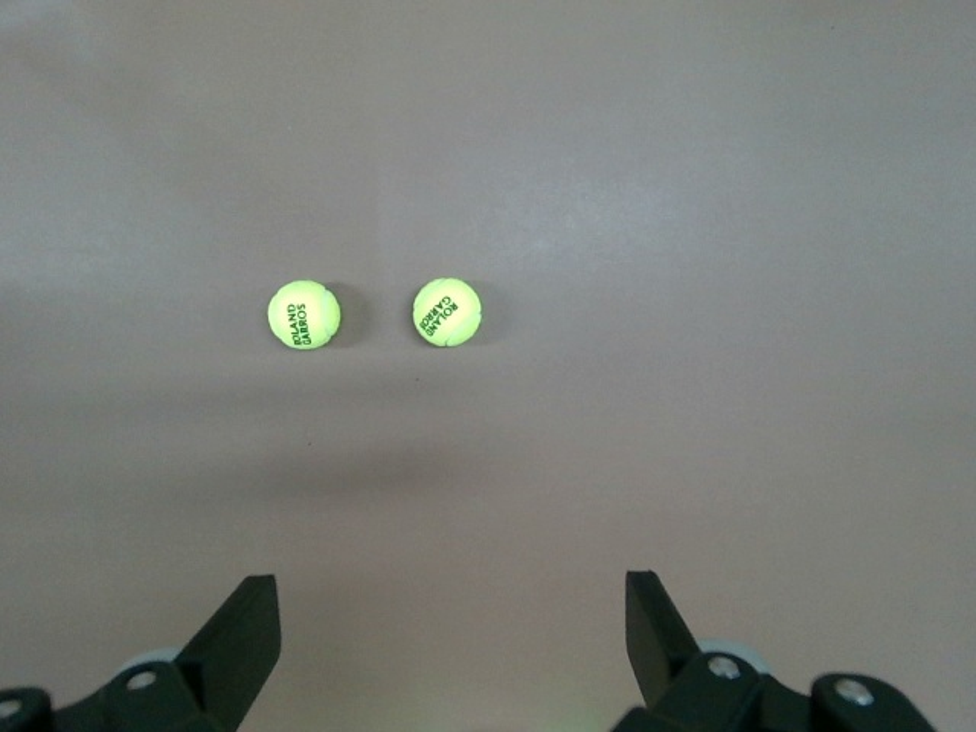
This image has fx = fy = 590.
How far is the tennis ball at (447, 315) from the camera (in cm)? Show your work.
Physical span ~ 6.5 cm
Opposite edges: (447, 278), (447, 345)
Span in the image = 345 - 278 = 67 px
Depth = focal length * physical span / span in the image = 590 * 6.5 / 67 = 57.2 cm
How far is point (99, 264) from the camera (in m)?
0.614
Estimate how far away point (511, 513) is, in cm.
66.2
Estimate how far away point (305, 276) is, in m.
0.620
